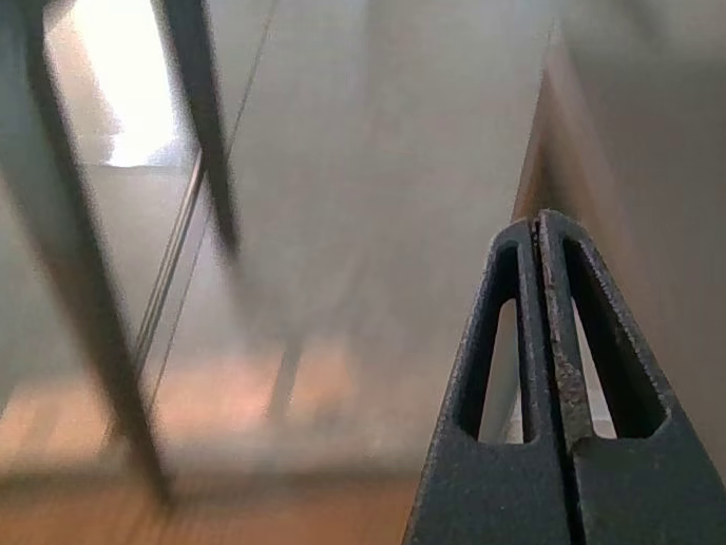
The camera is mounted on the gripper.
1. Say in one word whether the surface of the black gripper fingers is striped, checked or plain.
Plain
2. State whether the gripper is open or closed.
The gripper is closed.
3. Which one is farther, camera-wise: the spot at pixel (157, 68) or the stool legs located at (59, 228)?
the spot at pixel (157, 68)
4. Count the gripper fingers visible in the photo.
There are two gripper fingers visible.
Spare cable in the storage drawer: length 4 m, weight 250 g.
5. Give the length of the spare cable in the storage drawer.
The spare cable is 4 m long.
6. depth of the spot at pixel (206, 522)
about 0.785 m
